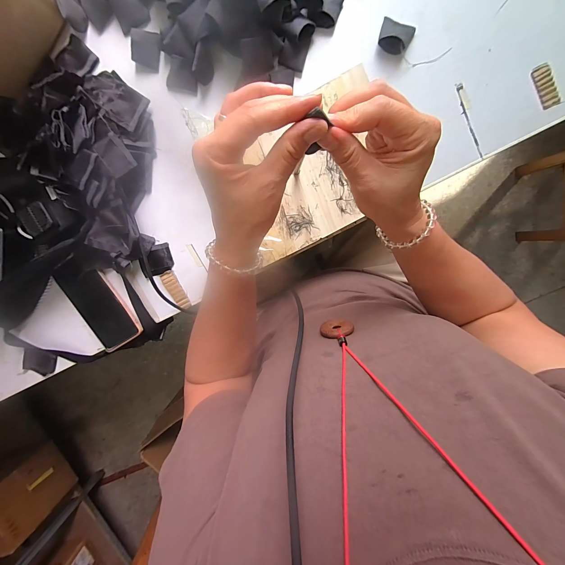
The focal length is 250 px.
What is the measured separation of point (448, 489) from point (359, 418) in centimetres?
6.5

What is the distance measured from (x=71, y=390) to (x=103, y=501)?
697 mm

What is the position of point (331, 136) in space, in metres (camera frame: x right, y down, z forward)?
(0.035, -0.104, 0.179)

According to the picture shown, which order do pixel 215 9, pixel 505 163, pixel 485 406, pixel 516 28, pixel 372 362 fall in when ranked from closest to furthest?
pixel 485 406, pixel 372 362, pixel 215 9, pixel 516 28, pixel 505 163

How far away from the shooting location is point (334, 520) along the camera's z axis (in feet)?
0.516

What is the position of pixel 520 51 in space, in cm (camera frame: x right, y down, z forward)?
(32.3, -31.4, 34.2)

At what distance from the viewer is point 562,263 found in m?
1.060

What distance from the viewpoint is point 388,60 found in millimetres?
348

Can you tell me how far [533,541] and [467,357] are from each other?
0.110 meters

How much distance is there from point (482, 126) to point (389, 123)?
0.975ft

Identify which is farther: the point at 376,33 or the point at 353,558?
the point at 376,33

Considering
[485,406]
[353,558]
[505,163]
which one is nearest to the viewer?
[353,558]

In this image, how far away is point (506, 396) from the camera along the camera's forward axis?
0.183m

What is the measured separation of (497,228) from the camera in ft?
3.477

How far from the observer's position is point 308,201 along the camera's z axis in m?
0.369

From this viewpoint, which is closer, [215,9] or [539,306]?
[215,9]

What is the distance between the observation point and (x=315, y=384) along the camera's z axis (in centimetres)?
22.6

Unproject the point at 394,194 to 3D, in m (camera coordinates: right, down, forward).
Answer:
(0.088, -0.069, 0.198)

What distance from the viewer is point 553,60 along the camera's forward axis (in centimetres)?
34.3

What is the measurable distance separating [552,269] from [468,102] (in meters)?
1.159

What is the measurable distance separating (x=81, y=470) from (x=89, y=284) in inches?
62.65

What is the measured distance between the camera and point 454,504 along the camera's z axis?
147 mm

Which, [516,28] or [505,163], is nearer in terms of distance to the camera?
[516,28]
